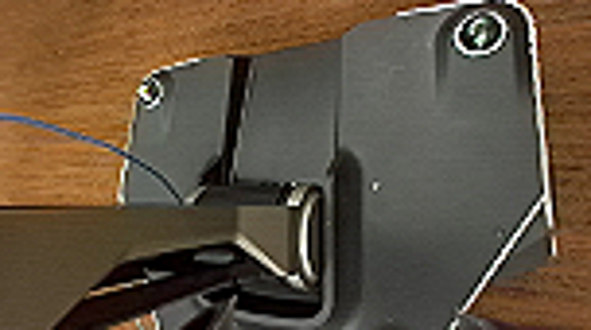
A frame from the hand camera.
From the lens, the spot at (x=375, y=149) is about 45 cm away.
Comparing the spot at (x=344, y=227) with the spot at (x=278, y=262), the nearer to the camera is the spot at (x=278, y=262).
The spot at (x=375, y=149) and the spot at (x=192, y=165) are 30 cm apart.
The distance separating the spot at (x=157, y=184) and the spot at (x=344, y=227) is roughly 35 cm.
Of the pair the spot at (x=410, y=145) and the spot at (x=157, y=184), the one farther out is the spot at (x=157, y=184).
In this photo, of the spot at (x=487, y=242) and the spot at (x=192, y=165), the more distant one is the spot at (x=192, y=165).
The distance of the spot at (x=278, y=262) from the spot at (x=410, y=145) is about 21 cm.
